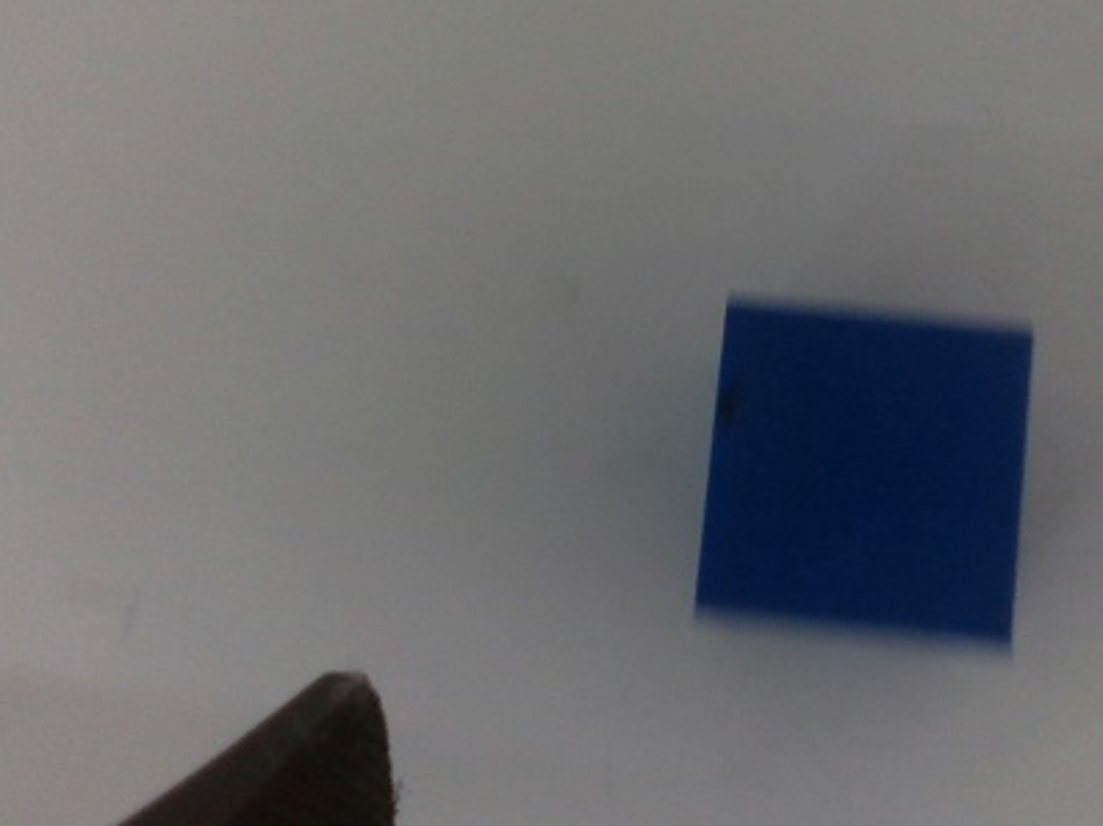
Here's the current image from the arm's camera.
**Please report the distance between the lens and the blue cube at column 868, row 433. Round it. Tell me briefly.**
Close to 20cm.

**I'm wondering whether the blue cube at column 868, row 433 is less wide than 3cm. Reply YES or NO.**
NO

